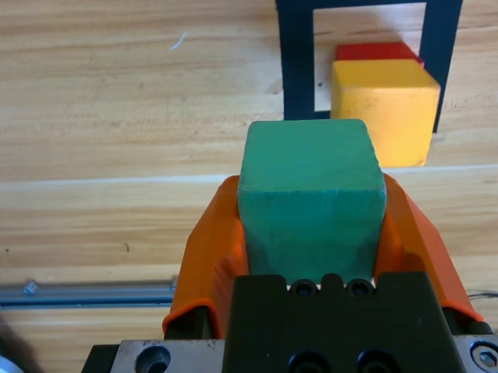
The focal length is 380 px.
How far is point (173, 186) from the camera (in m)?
0.279
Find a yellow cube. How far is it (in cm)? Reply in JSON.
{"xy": [382, 112], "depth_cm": 15.8}
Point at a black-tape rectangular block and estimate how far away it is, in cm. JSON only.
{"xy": [296, 49], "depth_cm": 22.2}
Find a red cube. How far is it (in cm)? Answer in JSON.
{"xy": [375, 51], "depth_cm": 20.8}
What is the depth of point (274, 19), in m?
0.213
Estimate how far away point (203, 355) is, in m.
0.075
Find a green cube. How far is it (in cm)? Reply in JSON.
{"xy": [311, 188], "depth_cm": 10.5}
